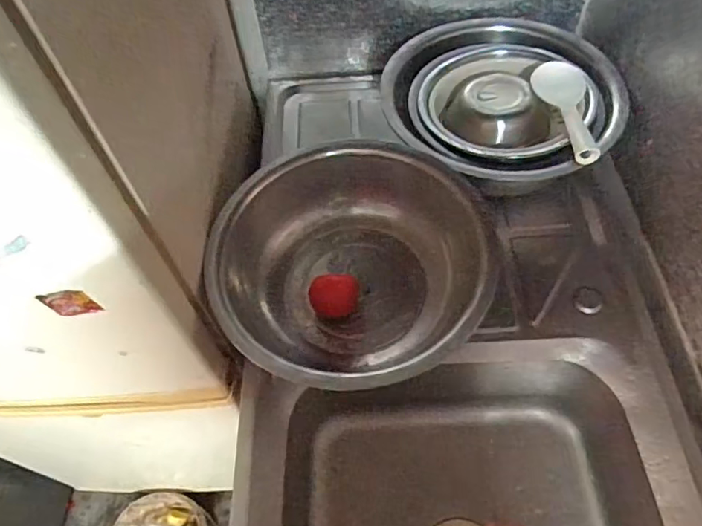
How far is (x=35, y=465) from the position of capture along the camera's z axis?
1157 millimetres

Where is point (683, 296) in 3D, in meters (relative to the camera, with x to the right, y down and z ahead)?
(0.404, 0.040, 0.643)

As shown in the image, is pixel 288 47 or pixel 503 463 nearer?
pixel 503 463

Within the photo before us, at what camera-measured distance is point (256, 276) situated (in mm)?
664

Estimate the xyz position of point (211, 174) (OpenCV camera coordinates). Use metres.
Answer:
(-0.181, -0.115, 0.688)

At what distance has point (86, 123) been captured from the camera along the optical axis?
38.2 centimetres

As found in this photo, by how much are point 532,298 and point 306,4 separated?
1.902ft

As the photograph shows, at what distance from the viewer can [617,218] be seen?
756 mm

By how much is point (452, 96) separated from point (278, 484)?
1.931ft

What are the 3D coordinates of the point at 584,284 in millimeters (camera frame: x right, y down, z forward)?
(310, 29, 702)

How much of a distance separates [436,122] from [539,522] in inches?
22.15

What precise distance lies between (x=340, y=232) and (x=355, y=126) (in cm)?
23.2

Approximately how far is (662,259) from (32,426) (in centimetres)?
121.2

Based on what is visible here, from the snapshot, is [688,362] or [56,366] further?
[56,366]

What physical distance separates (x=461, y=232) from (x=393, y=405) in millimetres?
298

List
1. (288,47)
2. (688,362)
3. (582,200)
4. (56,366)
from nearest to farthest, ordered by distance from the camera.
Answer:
(688,362)
(56,366)
(582,200)
(288,47)

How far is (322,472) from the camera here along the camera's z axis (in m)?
0.731

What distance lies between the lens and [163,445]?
1.359 m

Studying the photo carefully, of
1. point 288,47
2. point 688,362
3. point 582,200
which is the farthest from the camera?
point 288,47

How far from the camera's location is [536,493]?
71.5 cm

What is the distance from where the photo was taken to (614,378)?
25.12 inches

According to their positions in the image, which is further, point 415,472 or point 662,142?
point 415,472

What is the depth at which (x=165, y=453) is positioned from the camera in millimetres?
1365
